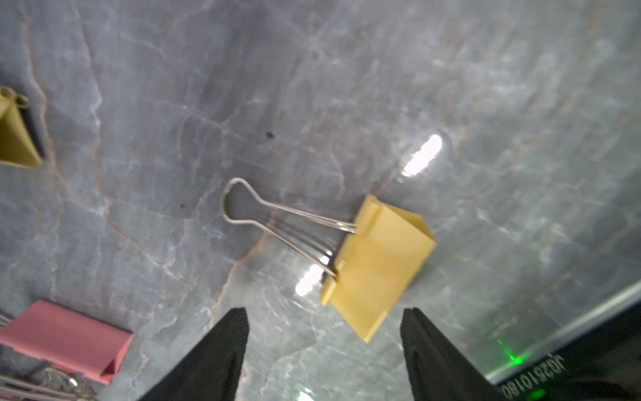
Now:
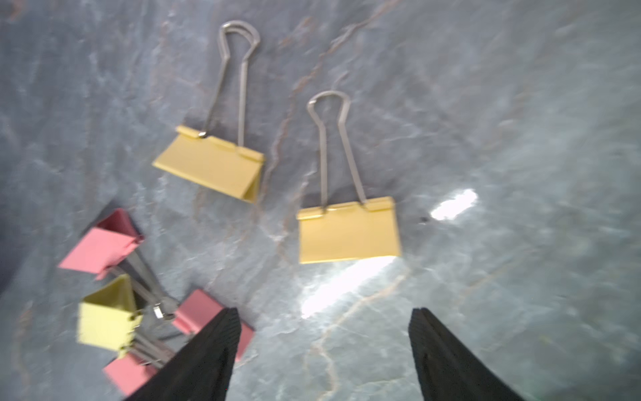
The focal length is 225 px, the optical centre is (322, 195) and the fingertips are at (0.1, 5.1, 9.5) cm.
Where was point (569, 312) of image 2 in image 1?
[480, 216]
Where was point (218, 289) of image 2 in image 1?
[66, 294]
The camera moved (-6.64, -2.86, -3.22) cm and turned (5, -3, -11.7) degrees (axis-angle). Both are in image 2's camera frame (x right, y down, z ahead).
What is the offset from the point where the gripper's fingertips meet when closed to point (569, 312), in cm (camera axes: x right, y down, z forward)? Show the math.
Match in image 1: (480, 216)
Lens distortion: small
With the camera's turn undone = (480, 216) rotated by (-5, 3, 11.7) degrees = (491, 272)
Shift in x = 491 - 569 = -78 px
Pixels from centre = 491 - 322 = 169 px
Depth = (focal length * move right - pixels from centre * move ahead) / shift = (225 * (-6.64) - 169 * (-3.22)) / (-78) = (-1494 - (-544.18)) / (-78) = -949.82 / (-78) = 12.2 cm
Right of the camera ~ 13.5 cm
Down from the camera ~ 5.9 cm
Offset = (right, down, depth) - fingertips = (13.5, 5.9, 12.2) - (0.1, 5.1, 9.5) = (13.4, 0.8, 2.7) cm
Between the fingers? no
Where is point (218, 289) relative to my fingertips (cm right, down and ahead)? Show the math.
Match in image 1: (66, 294)
Lens distortion: small
With the camera's turn undone = (66, 294) rotated by (-5, 3, 11.7) degrees = (68, 259)
Shift in x = 68 - 218 = -150 px
Pixels from centre = 68 - 322 = -254 px
Depth = (focal length * move right - pixels from centre * move ahead) / shift = (225 * (-6.64) - (-254) * (-3.22)) / (-150) = (-1494 - 817.88) / (-150) = -2311.88 / (-150) = 15.4 cm
Right of the camera ~ -7.1 cm
Down from the camera ~ 6.0 cm
Offset = (right, down, depth) - fingertips = (-7.1, 6.0, 15.4) - (0.1, 5.1, 9.5) = (-7.2, 0.9, 5.9) cm
Between the fingers? no
